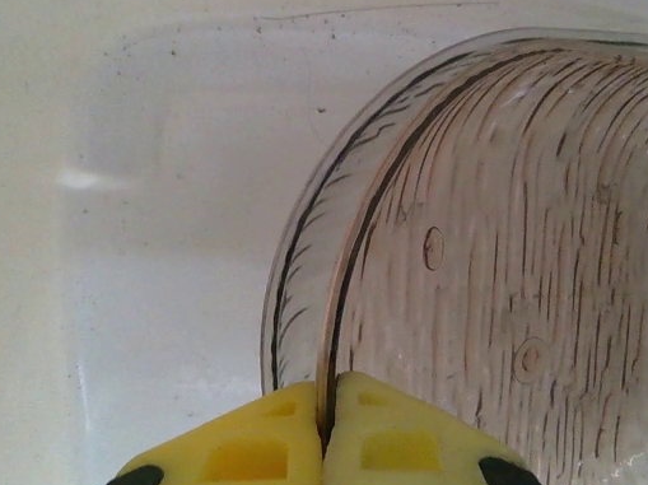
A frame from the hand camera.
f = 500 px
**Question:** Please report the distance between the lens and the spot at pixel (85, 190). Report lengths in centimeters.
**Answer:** 12.2 centimeters

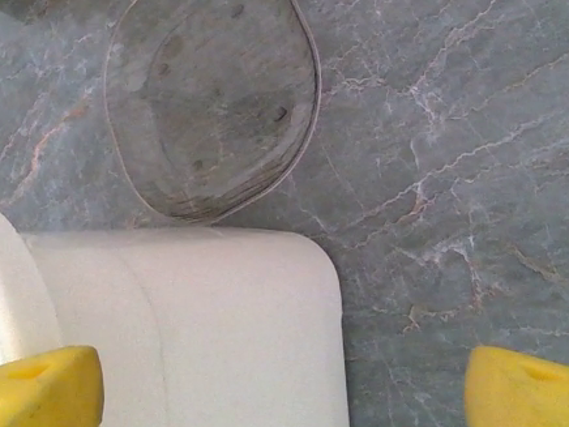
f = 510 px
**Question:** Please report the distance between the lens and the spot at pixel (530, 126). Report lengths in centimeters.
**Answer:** 20.7 centimeters

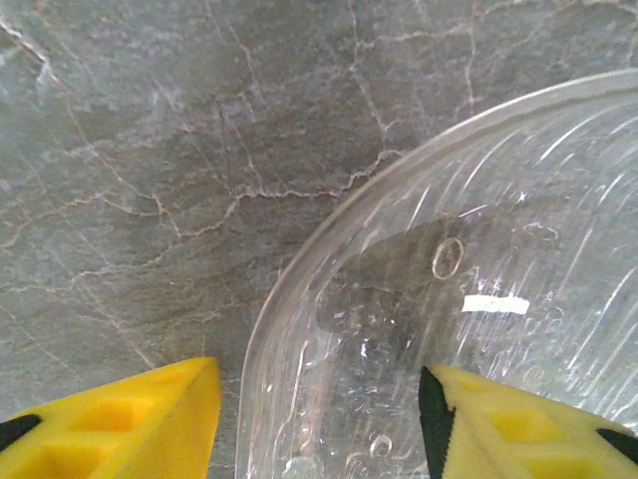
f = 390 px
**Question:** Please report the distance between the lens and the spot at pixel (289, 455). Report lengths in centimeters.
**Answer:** 11.3 centimeters

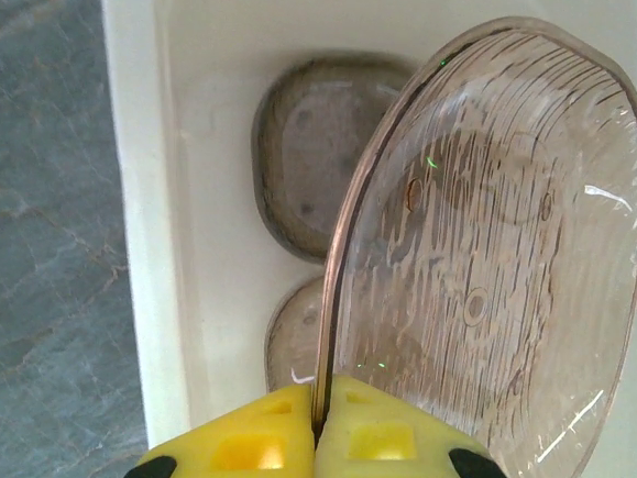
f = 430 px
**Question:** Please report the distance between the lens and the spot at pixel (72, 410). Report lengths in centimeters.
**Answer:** 28.6 centimeters

